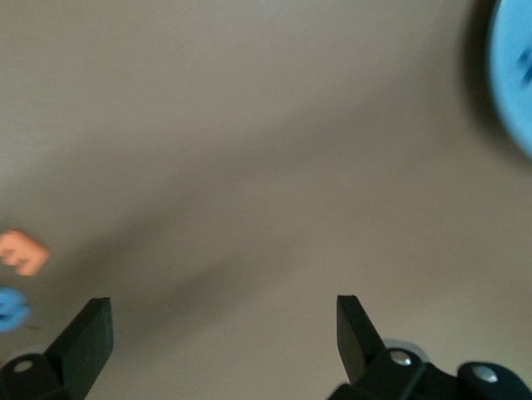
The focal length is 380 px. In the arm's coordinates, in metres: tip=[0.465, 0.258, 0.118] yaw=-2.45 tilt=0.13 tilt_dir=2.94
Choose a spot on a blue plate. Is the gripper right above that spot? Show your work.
Blue plate: at (527, 28)
Spot straight below the gripper: (219, 208)
Gap right in the picture ≈ 0.226 m
Gap up in the picture ≈ 0.129 m
Picture right, in the arm's axes = (cos(yaw), sin(yaw)) = (cos(-2.45), sin(-2.45)) = (-0.770, -0.638)
Picture up, in the arm's axes = (-sin(yaw), cos(yaw)) = (0.638, -0.770)
Move = gap right * picture right + gap up * picture up = 0.226 * (-0.770, -0.638) + 0.129 * (0.638, -0.770) = (-0.092, -0.244) m
Goal = tip + move = (0.465, 0.258) + (-0.092, -0.244) = (0.373, 0.014) m
Length of the move = sqrt((-0.092)^2 + (-0.244)^2) = 0.261 m
Lined up (within 0.02 m)? 0.261 >= 0.02, so no
